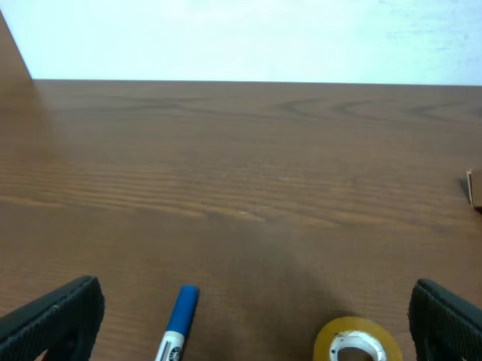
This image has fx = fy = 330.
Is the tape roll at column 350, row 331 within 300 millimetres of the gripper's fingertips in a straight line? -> yes
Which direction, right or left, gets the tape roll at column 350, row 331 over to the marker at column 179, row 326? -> left
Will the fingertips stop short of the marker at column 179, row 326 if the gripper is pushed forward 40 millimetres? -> yes
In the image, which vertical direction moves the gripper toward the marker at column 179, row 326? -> down
